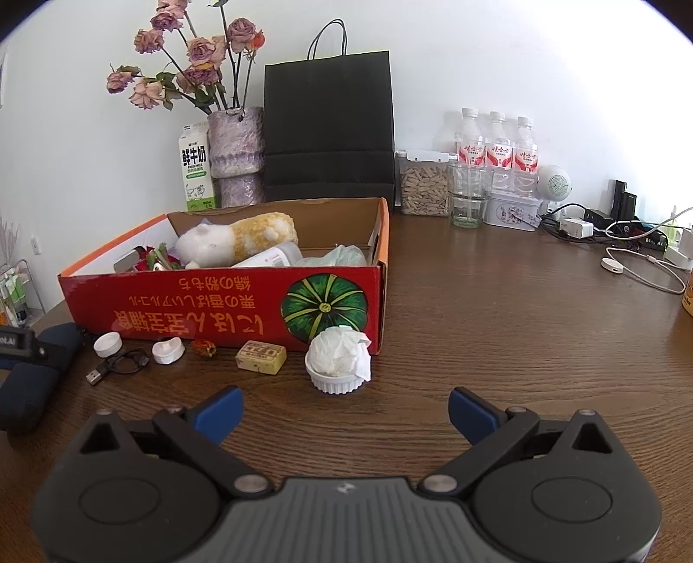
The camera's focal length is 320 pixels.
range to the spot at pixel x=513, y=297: 0.309 meters
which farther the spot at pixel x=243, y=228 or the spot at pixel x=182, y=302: the spot at pixel x=243, y=228
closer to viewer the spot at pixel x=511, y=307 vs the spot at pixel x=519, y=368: the spot at pixel x=519, y=368
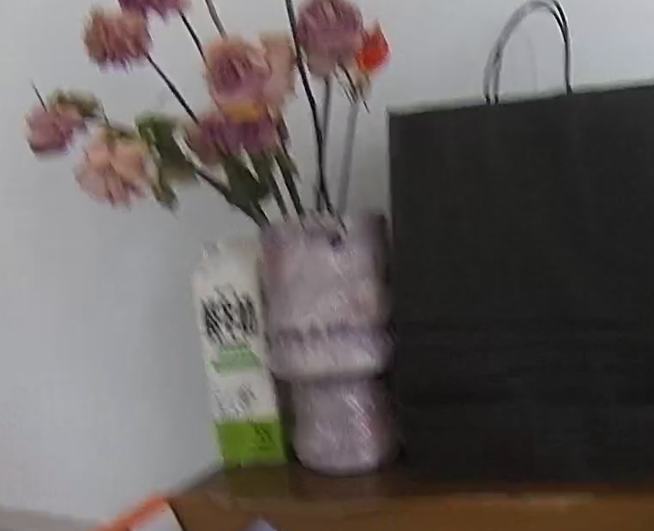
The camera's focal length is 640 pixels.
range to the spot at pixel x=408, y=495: 0.512 meters
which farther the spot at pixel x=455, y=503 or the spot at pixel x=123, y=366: the spot at pixel x=123, y=366
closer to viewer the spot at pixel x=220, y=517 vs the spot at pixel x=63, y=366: the spot at pixel x=220, y=517
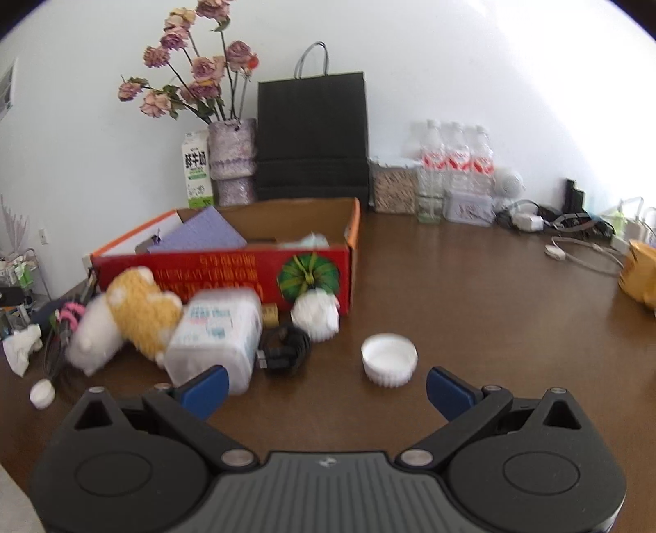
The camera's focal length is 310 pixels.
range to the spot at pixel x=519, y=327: 0.269 meters
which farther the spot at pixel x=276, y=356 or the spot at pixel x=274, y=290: the spot at pixel x=274, y=290
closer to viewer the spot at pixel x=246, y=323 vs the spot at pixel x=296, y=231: the spot at pixel x=246, y=323
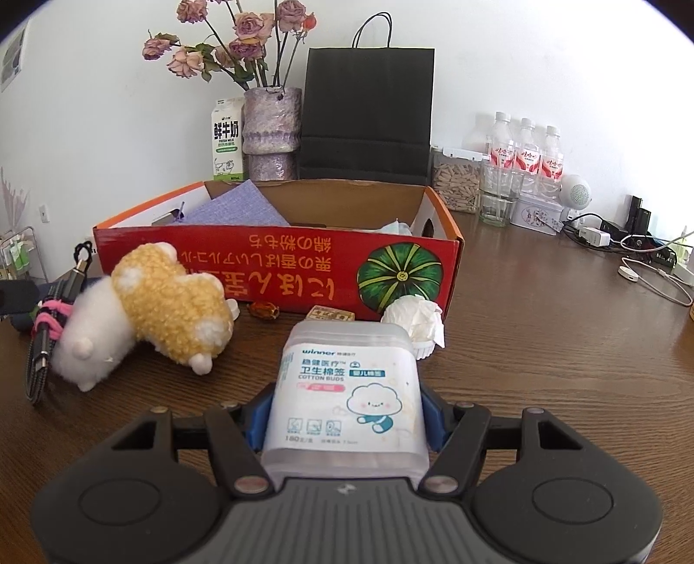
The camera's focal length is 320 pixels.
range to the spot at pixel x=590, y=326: 0.254 meters
